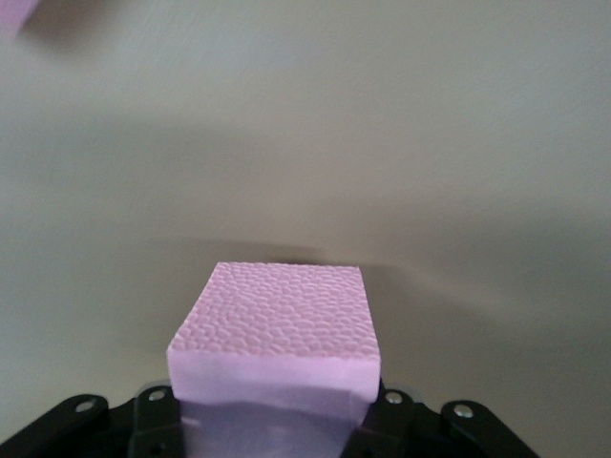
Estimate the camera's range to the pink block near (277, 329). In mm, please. It's 116 mm away.
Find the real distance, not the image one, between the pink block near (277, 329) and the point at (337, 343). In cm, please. Close to 1.9 cm.
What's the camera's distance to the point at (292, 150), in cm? 17.9 cm from the camera.
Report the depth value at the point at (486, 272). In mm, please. That's 187 mm.
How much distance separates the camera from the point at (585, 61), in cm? 15.7 cm, roughly.
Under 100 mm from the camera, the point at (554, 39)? no
